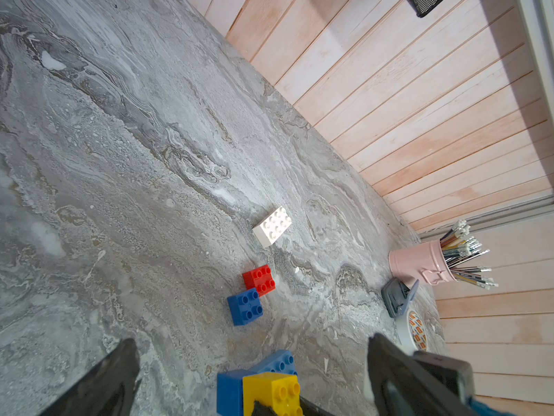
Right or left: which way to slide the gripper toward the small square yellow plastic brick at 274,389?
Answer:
Right
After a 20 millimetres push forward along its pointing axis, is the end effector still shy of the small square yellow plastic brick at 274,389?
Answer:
Yes
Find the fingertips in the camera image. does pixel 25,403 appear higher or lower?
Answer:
Lower
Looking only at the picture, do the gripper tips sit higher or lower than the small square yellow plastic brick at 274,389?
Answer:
Higher
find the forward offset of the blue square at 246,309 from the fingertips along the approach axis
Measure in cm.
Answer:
Approximately 12.8 centimetres
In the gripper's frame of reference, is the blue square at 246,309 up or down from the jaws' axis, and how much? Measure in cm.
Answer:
Down: 12.4 centimetres
